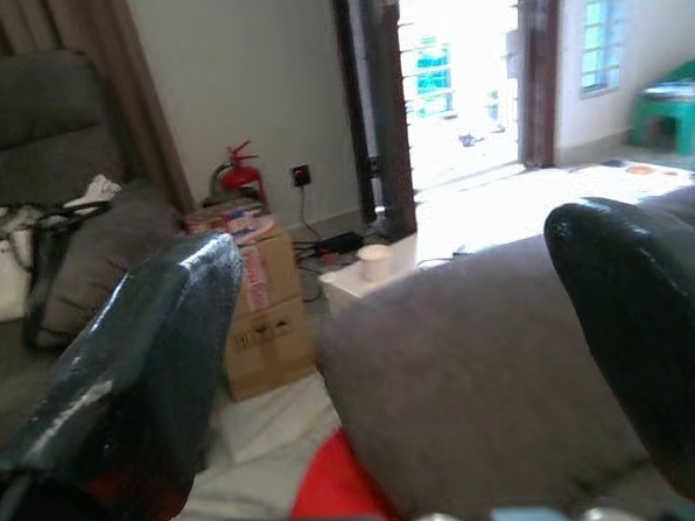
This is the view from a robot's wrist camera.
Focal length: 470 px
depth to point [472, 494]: 0.384 meters
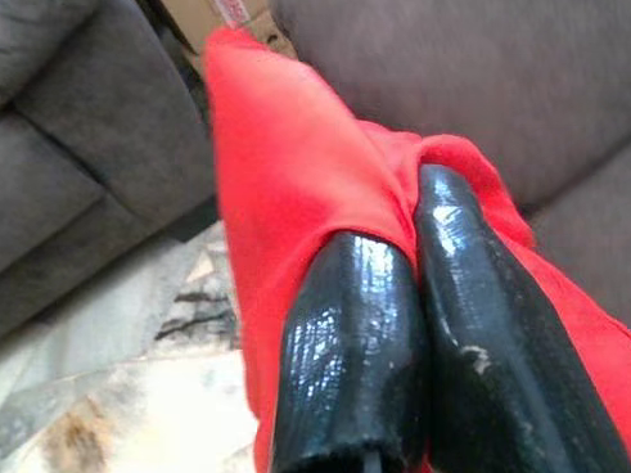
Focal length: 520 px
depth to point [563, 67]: 0.293 meters
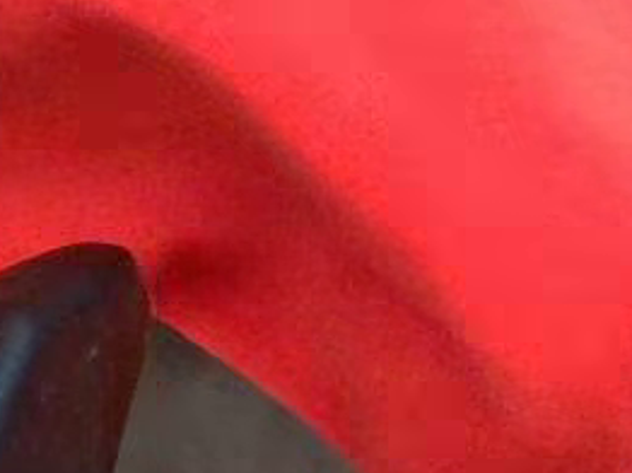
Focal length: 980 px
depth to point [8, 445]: 0.064 meters
